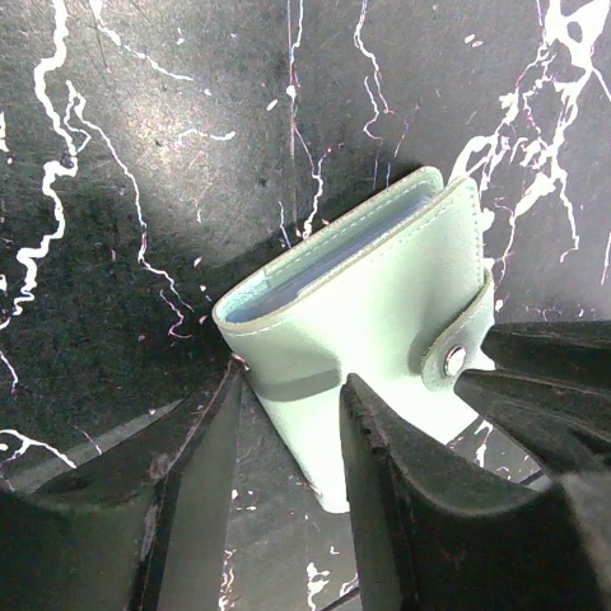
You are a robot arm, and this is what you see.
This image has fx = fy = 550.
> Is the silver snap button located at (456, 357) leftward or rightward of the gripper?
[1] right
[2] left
[1] right
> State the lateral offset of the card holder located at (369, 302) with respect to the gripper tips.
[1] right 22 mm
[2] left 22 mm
[1] right 22 mm
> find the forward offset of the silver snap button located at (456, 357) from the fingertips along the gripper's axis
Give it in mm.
14 mm.
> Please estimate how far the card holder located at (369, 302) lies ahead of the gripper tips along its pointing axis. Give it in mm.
10 mm.
